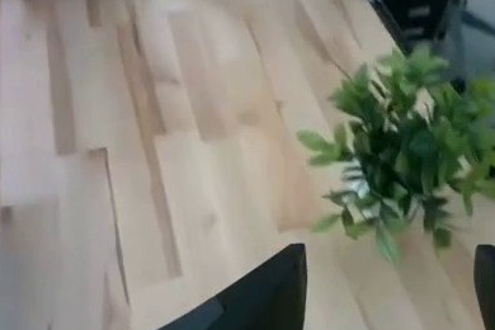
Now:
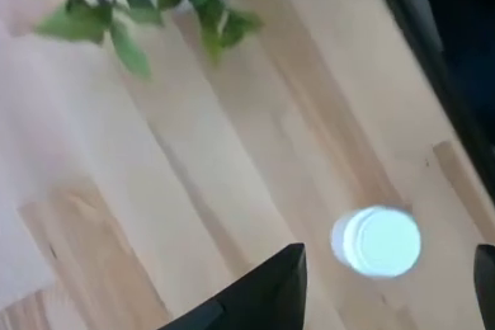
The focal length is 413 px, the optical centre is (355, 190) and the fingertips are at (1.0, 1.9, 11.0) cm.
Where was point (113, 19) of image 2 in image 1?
[379, 226]
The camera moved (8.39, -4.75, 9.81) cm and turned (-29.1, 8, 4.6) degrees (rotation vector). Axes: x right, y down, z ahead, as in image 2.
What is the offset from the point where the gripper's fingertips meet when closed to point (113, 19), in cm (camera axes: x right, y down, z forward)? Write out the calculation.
Same point in image 1: (379, 226)
Lens distortion: small
Corrected for the turn = (379, 226) rotated by (29.1, -8, -4.6) degrees = (313, 5)
Disparity in x = 313 - 113 = 200 px
Pixels from centre = 313 - 355 = -42 px
Depth = (focal length * move right - pixels from centre * move ahead) / disparity = (413 * 8.39 - (-42) * 9.81) / 200 = (3465.07 - (-412.02)) / 200 = 3877.09 / 200 = 19.4 cm
Right of the camera ~ -11.5 cm
Down from the camera ~ -8.2 cm
Offset = (right, down, depth) - fingertips = (-11.5, -8.2, 19.4) - (1.0, 1.9, 11.0) = (-12.5, -10.1, 8.4) cm
Between the fingers? no
